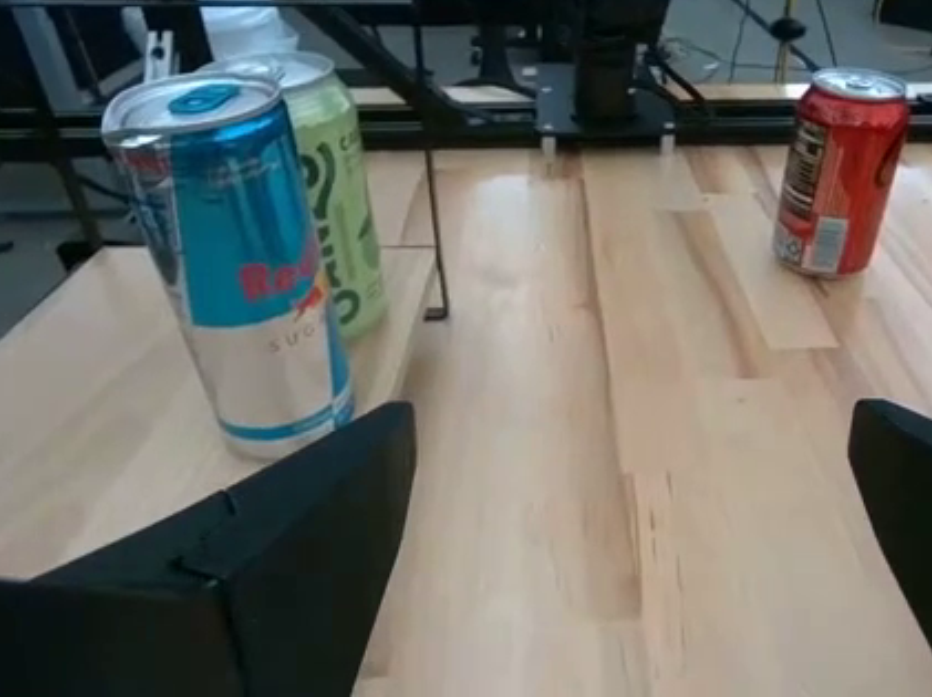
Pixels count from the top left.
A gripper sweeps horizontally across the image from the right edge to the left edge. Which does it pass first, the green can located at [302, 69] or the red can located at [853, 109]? the red can
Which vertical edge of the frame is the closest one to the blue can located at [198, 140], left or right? left
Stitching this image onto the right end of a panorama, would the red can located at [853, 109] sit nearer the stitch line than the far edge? no
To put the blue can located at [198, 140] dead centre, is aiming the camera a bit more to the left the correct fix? yes
